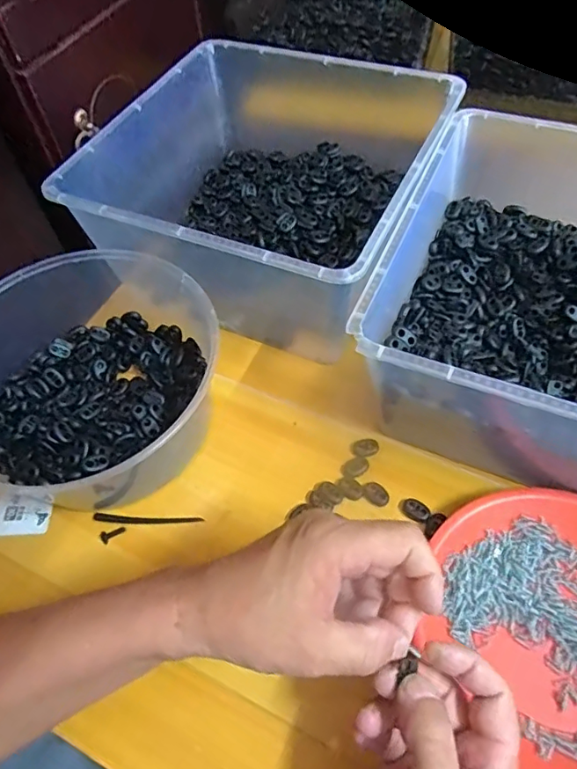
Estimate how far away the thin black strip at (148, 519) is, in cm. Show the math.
Edges: (92, 518), (203, 522)
Physical span ≈ 9.1 cm
Span in pixels = √((203 − 92)² + (522 − 518)²) = 111 px
Focal length ≈ 530 px
Distance = focal length × physical span / span in pixels = 530 × 9.1 / 111 = 43.5 cm
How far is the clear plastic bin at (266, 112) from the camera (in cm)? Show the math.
Edges: (45, 181), (347, 325)
Physical span ≈ 34.2 cm
Span in pixels = √((347 − 45)² + (325 − 181)²) = 335 px
Distance = focal length × physical span / span in pixels = 530 × 34.2 / 335 = 54.1 cm
